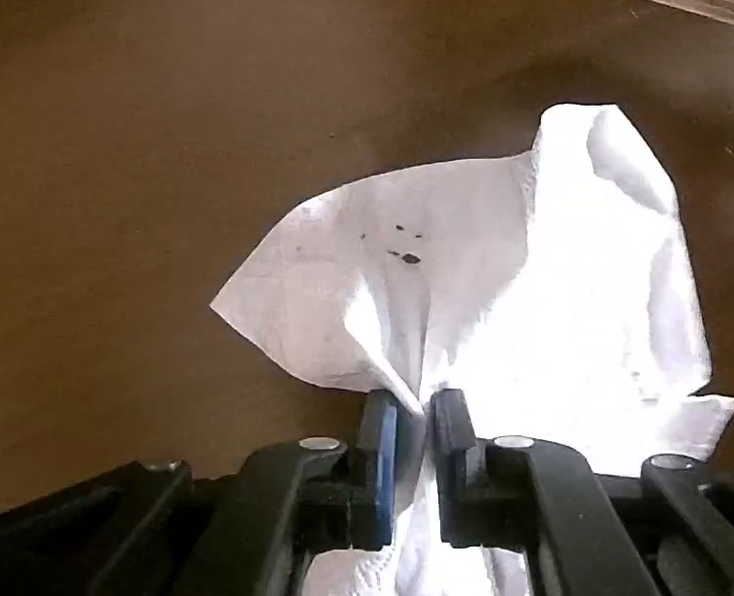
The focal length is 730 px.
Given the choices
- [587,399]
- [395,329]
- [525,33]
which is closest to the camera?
[395,329]

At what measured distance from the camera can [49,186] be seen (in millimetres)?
212

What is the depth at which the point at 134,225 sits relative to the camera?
21.0 cm

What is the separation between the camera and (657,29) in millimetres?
197

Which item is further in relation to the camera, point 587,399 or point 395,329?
point 587,399

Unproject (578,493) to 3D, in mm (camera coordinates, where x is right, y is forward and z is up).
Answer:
(26, 86, -25)

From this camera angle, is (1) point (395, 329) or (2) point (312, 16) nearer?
(1) point (395, 329)

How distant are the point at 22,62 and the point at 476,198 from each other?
0.159m

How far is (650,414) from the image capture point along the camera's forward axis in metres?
0.178

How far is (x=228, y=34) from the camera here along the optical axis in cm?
20.9

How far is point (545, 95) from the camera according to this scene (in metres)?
0.200

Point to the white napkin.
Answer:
(499, 259)

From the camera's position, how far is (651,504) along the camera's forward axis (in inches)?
3.40

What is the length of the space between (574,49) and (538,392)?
0.335 ft

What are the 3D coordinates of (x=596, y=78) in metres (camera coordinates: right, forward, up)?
(0.067, 0.199, 0.064)

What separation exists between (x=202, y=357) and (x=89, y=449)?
48 millimetres

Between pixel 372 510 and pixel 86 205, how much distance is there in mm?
154

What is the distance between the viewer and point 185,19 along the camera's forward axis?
210 mm
